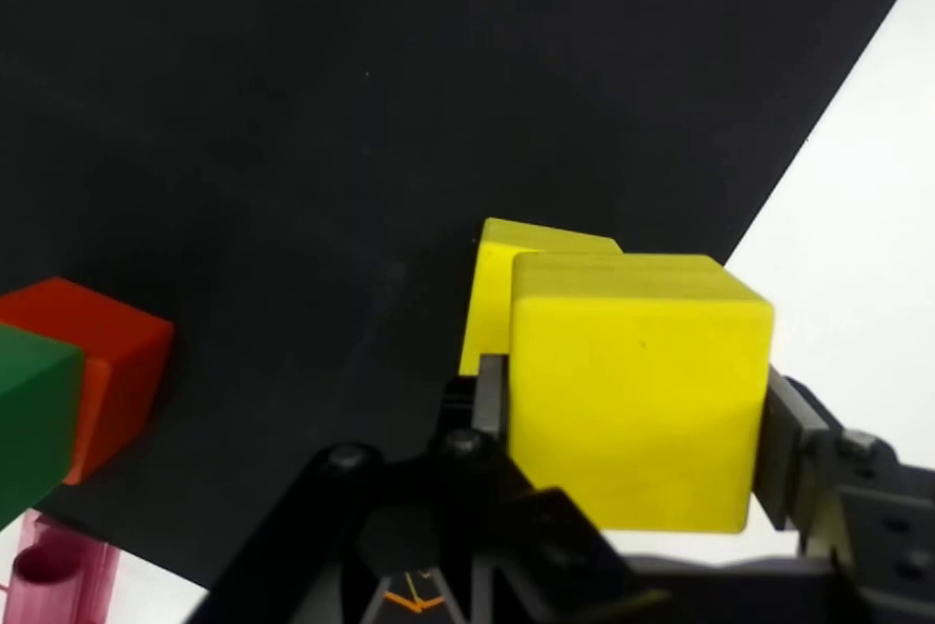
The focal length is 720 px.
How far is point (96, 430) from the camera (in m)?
0.244
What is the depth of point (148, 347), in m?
0.263
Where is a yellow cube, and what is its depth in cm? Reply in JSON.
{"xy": [639, 327], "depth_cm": 14.1}
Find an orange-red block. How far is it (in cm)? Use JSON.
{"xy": [55, 309], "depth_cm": 25.4}
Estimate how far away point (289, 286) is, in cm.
27.8
